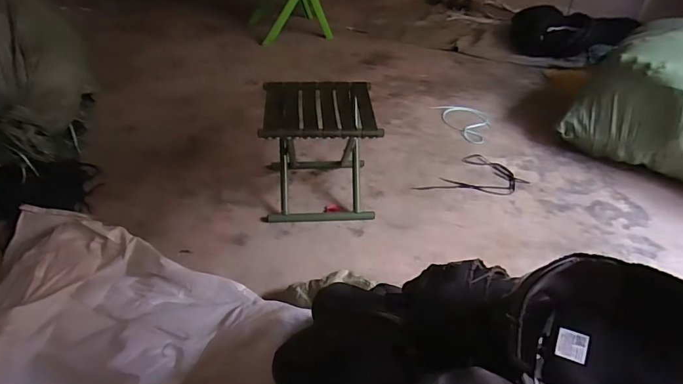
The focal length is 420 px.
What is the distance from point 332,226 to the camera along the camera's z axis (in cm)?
121.4

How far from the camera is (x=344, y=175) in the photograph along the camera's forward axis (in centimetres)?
141.2

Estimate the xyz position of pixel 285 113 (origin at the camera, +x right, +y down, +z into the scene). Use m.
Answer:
(-0.146, -0.206, 1.105)

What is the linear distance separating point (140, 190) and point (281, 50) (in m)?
1.242

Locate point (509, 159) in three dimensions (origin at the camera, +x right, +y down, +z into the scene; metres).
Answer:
(0.594, -0.116, 1.496)

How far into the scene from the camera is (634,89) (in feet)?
4.416

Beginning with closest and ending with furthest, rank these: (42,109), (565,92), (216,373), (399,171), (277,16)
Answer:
(216,373), (42,109), (399,171), (565,92), (277,16)

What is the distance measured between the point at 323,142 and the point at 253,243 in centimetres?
52.1

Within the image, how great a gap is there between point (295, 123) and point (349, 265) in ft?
1.312

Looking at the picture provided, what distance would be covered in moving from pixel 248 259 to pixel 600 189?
112.6cm

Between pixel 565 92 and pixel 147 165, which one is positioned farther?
pixel 565 92

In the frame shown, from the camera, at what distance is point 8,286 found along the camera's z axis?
101.7 cm

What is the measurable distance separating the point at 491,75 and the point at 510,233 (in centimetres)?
106.5

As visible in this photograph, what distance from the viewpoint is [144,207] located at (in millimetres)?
1215

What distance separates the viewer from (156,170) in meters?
1.528

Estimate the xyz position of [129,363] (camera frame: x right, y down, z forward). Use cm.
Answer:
(-37.1, 30.1, 73.3)

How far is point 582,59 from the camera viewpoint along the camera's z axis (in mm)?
2212

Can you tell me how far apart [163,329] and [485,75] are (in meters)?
1.788

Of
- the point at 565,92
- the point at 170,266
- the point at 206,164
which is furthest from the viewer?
the point at 565,92

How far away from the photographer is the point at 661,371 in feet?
1.221

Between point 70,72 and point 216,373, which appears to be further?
point 70,72

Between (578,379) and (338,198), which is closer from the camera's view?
(578,379)

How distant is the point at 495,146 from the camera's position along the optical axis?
1.553 m
